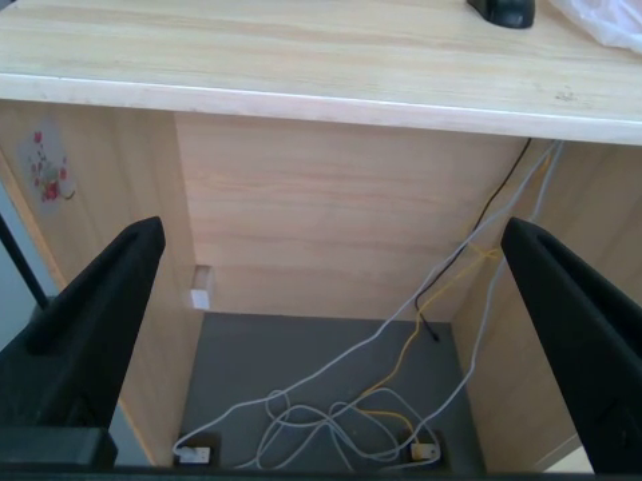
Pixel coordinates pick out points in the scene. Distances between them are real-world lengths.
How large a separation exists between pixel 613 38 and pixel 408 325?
965 mm

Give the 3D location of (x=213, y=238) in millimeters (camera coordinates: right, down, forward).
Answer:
(-264, -3, 1058)

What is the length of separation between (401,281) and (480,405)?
0.366m

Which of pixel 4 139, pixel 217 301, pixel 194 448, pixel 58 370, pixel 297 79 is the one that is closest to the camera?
pixel 58 370

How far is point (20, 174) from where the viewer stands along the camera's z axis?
0.369m

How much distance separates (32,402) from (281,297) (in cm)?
117.1

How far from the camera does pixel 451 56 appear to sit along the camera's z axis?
1.161ft

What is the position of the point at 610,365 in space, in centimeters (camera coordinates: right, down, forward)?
(5.7, 2.5, 8.8)

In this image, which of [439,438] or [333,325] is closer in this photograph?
[439,438]

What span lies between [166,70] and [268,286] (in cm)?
93.4

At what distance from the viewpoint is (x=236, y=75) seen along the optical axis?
29.4 centimetres

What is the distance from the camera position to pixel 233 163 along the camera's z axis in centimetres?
90.9

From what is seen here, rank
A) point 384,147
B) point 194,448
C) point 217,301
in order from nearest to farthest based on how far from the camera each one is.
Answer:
point 384,147, point 194,448, point 217,301

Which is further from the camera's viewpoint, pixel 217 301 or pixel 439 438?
pixel 217 301

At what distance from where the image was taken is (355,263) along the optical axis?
3.729 feet

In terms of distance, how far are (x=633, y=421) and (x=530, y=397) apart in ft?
3.132

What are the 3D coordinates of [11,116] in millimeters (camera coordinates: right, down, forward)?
(-255, -102, 351)

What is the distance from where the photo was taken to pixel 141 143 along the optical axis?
657mm

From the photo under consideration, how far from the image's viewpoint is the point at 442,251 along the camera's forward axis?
1116 millimetres

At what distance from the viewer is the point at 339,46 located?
35.0 centimetres

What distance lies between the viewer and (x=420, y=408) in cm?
114.3

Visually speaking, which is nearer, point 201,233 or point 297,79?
point 297,79

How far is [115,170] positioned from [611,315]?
591mm
